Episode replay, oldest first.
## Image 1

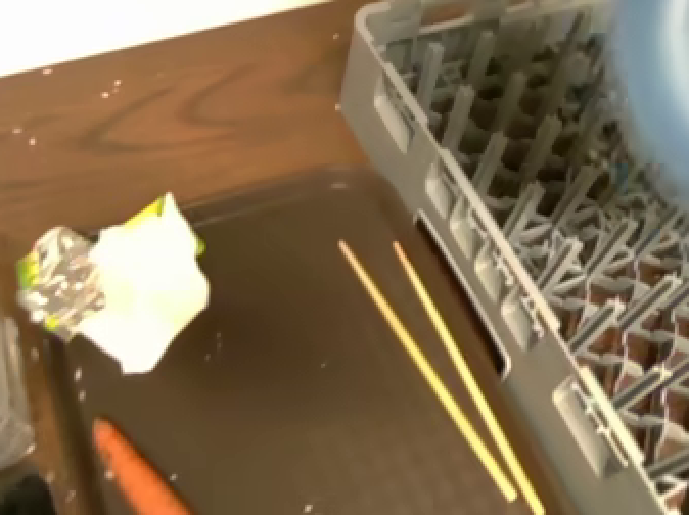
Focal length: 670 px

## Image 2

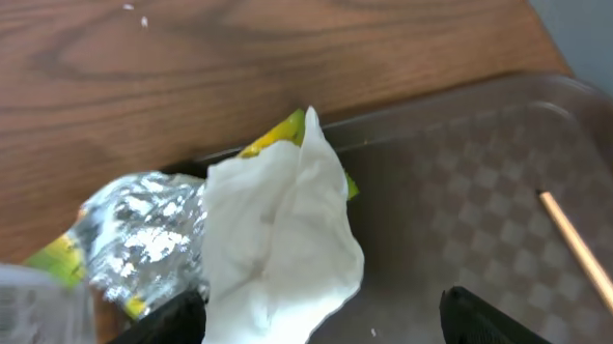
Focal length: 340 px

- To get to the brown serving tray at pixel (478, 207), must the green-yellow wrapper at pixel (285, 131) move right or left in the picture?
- right
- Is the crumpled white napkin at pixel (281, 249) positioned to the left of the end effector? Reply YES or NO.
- YES
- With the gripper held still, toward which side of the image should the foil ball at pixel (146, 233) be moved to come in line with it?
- right
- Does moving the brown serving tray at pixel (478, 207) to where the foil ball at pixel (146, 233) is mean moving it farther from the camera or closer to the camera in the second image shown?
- closer
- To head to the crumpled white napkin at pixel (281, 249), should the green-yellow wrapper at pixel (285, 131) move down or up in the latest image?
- down
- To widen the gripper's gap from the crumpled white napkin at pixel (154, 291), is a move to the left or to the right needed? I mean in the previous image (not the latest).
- right
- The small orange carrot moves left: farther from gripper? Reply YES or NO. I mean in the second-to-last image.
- YES
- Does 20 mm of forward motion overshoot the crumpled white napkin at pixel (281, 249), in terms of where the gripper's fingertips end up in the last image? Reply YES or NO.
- NO
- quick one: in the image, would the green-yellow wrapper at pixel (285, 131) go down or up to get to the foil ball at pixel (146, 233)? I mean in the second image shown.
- down
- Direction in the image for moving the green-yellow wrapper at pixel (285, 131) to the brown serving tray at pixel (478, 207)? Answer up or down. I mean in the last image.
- down
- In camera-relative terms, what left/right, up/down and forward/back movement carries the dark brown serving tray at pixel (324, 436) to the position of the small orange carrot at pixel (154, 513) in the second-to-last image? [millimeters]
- left by 101 mm, down by 34 mm and back by 61 mm
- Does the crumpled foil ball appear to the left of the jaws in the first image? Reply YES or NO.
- YES
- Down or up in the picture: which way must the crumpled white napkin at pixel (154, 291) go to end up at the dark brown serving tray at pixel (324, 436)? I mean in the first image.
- down
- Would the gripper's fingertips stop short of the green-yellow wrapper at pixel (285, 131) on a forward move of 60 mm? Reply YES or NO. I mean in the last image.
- YES
